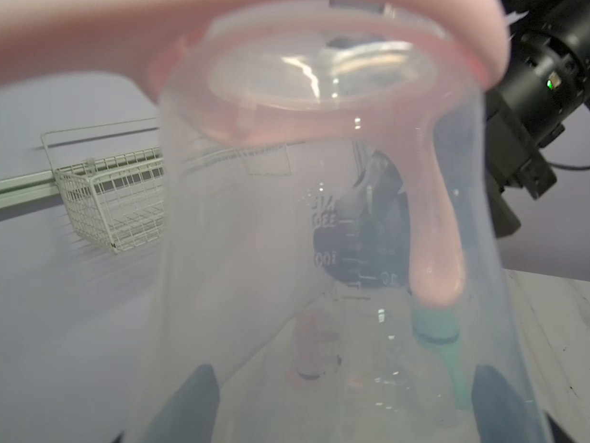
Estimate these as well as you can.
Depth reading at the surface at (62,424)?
0.530 m
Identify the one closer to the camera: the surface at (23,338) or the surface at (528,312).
the surface at (23,338)
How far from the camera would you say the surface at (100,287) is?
0.544 m
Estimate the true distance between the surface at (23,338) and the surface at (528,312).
0.792 m
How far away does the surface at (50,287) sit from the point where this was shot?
0.504 m
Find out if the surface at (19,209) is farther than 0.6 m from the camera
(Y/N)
N
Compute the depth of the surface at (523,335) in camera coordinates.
0.523 m
